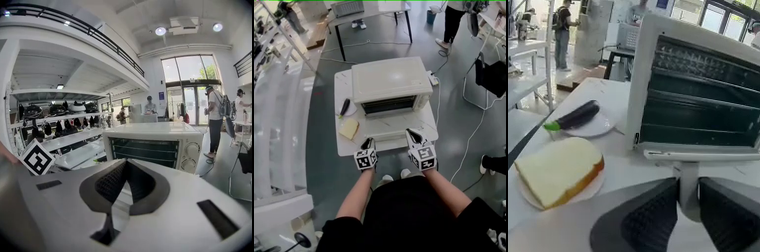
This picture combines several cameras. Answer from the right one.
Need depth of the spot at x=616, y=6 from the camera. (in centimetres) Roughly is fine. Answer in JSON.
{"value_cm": 348}
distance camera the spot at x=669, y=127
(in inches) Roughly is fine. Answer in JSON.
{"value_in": 13}
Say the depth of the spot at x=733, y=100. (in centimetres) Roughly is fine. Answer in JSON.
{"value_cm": 28}
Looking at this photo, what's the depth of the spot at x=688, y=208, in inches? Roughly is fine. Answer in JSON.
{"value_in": 4}
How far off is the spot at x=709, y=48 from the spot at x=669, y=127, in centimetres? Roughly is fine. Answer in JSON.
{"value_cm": 18}
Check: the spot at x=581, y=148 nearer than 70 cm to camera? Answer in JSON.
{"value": true}
